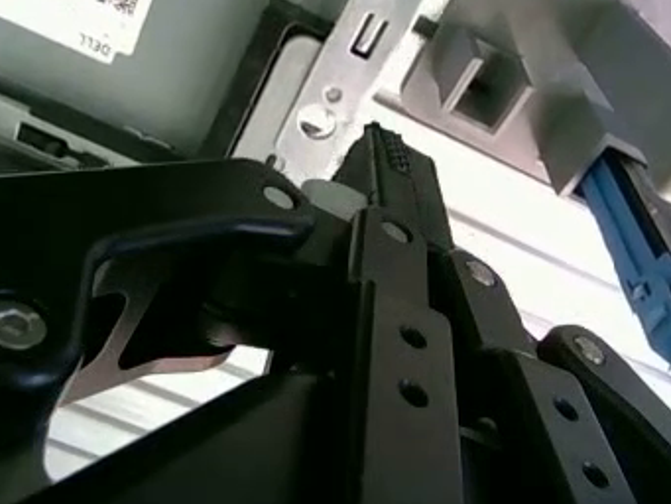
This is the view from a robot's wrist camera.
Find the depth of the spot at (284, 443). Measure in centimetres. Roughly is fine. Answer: Close to 8 centimetres.
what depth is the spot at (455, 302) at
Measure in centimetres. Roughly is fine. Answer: 12 centimetres or so.
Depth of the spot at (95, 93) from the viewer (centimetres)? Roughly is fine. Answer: 21 centimetres or so.
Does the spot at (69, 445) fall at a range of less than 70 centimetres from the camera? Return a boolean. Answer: True
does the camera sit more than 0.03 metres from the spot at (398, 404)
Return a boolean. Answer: True
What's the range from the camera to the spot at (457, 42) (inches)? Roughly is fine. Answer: Its depth is about 14 inches.
